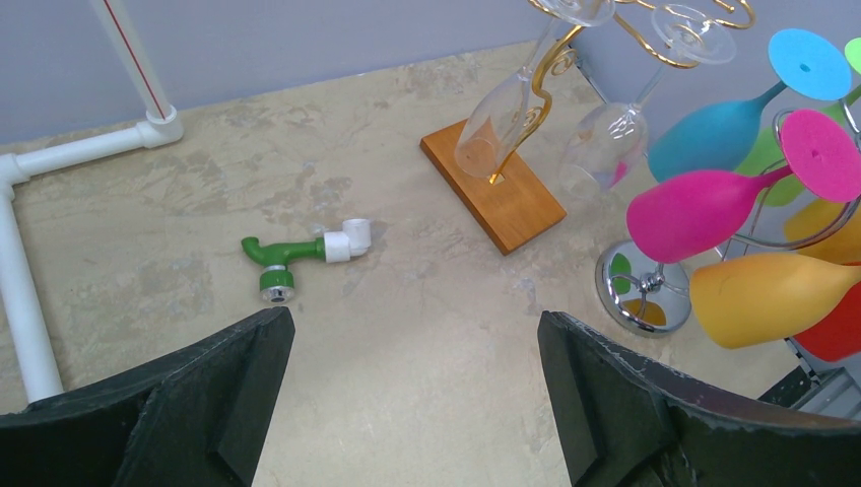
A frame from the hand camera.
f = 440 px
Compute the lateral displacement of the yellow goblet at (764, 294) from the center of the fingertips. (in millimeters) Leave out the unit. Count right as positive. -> 286
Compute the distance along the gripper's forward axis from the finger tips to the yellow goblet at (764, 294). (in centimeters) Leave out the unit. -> 13.3
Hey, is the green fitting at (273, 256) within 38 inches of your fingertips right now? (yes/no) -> yes
